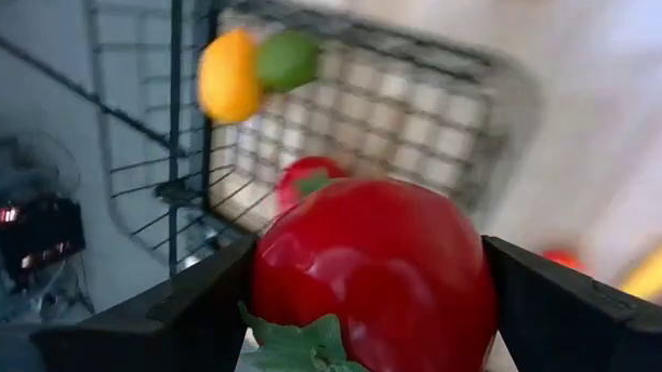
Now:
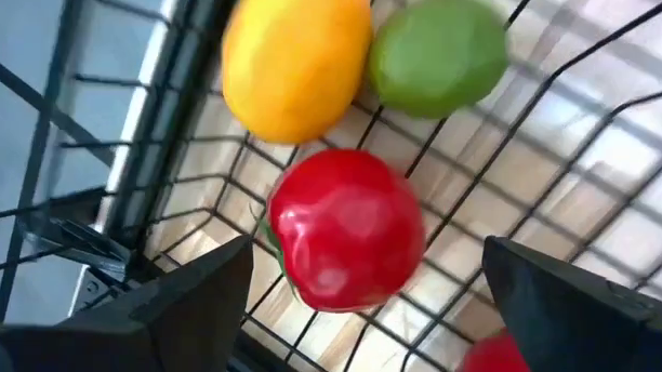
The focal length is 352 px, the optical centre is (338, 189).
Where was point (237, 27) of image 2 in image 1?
[201, 77]
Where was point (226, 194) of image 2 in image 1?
[237, 158]
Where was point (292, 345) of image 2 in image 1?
hidden
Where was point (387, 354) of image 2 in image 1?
hidden
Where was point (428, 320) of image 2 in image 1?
hidden
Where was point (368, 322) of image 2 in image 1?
hidden
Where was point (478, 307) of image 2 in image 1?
hidden
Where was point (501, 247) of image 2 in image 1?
on the gripper
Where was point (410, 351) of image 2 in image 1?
hidden
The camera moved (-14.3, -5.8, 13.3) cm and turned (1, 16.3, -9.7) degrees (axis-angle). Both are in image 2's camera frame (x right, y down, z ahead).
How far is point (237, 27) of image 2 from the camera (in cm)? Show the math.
In image 1: (201, 77)
Lens distortion: small
Corrected for the turn = (201, 77) rotated by (-1, -16.3, 9.7) degrees = (95, 32)
Parallax in x = 95 - 237 = -142 px
Pixels from centre = 95 - 338 = -243 px
Depth = (focal length * move right - pixels from centre * move ahead) / parallax = (352 * (-14.3) - (-243) * 13.3) / (-142) = (-5033.6 - (-3231.9)) / (-142) = -1801.7 / (-142) = 12.7 cm
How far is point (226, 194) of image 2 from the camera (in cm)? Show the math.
In image 1: (237, 158)
Lens distortion: small
Corrected for the turn = (237, 158) rotated by (-1, -16.3, 9.7) degrees = (124, 132)
Parallax in x = 124 - 226 = -102 px
Pixels from centre = 124 - 338 = -214 px
Depth = (focal length * move right - pixels from centre * move ahead) / parallax = (352 * (-14.3) - (-214) * 13.3) / (-102) = (-5033.6 - (-2846.2)) / (-102) = -2187.4 / (-102) = 21.4 cm
